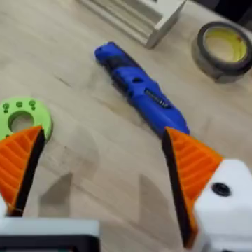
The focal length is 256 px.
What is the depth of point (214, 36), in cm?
49.2
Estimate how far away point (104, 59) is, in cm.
42.8
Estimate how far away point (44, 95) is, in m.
0.42
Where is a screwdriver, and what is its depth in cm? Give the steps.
Location: (138, 88)
Edge pixels: (129, 102), (154, 81)
Apparent size = √((154 - 129)² + (102 - 81)²) = 33 px
Real size ≈ 5.2 cm
Distance from the camera = focal length × real size / apparent size = 256 × 5.2 / 33 = 40.3 cm
